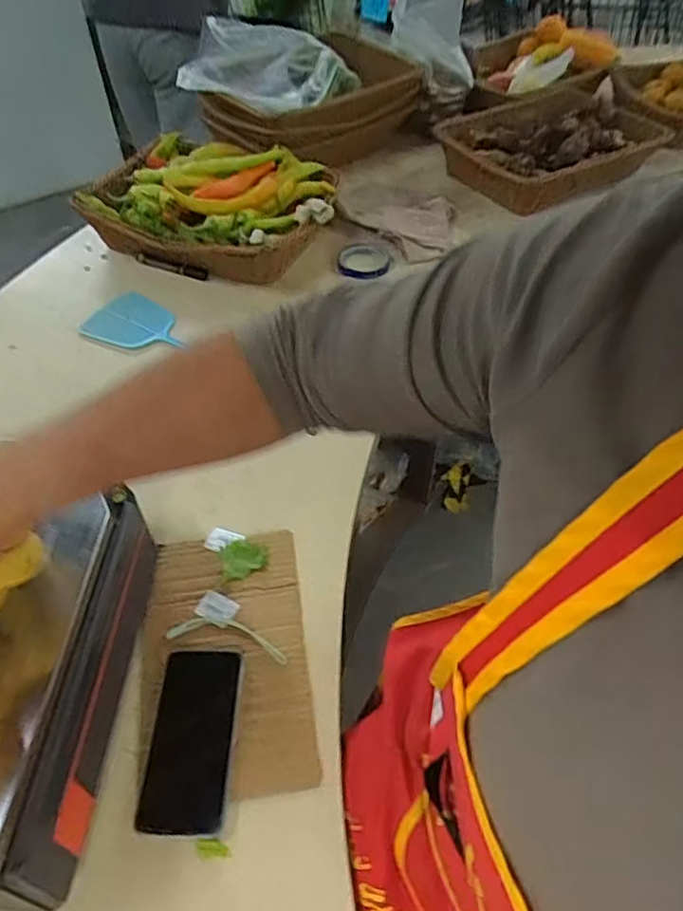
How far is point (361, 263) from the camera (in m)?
1.060
